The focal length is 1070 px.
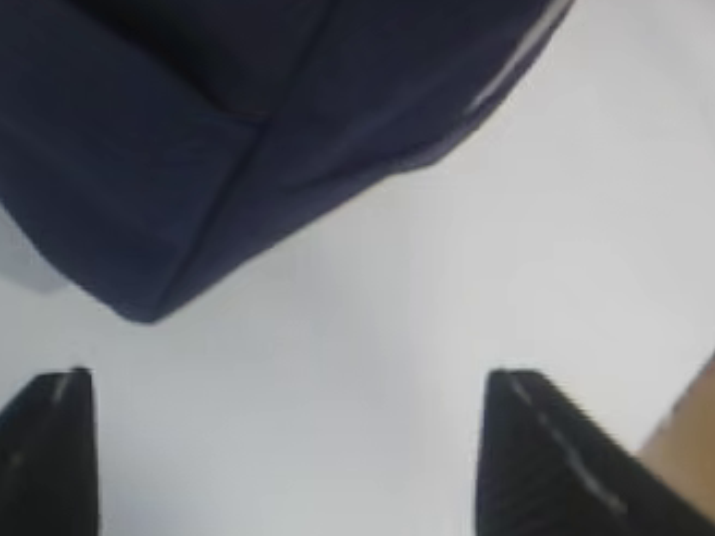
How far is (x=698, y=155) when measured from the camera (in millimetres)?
407

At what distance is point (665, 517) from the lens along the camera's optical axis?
0.09m

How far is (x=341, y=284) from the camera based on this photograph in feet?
1.10

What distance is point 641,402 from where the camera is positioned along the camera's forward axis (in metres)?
0.38

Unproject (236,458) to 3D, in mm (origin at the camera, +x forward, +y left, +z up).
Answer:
(313, 35, -55)

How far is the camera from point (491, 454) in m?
0.12

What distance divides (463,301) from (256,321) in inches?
2.82

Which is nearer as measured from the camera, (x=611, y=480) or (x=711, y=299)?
(x=611, y=480)

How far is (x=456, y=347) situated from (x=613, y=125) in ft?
0.35

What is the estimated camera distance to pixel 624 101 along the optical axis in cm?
39.7

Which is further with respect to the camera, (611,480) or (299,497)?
(299,497)

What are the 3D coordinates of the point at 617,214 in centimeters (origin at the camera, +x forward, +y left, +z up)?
(38.7, -9.1, 1.9)

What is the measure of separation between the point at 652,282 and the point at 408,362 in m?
0.10

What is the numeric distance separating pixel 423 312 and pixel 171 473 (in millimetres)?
95

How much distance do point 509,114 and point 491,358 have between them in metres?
0.09

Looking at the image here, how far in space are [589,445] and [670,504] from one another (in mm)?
12

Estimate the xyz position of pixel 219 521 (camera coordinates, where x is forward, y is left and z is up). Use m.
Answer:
(0.308, 0.039, -0.071)

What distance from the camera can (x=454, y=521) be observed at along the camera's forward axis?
339 mm

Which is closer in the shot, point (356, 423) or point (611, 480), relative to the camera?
point (611, 480)

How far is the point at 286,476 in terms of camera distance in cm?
31.9

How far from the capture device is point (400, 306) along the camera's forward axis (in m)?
0.34
